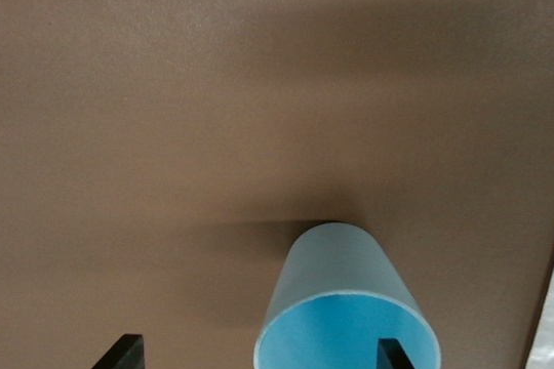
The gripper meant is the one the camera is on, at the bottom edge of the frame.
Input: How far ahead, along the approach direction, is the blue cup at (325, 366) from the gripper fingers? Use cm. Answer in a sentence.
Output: The remaining forward travel before the fingers are even with the blue cup at (325, 366) is 4.0 cm.
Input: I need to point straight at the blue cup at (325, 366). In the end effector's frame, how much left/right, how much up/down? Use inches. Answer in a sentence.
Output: The in-plane displacement from the gripper axis to the blue cup at (325, 366) amounts to 1.2 in to the right and 1.0 in down.
